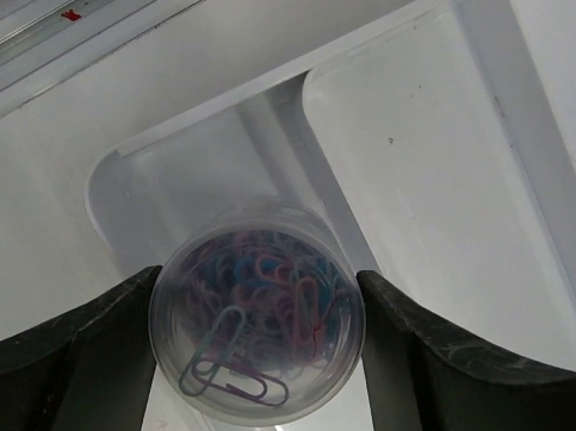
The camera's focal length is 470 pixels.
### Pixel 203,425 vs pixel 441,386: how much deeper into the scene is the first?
Around 14 cm, I think.

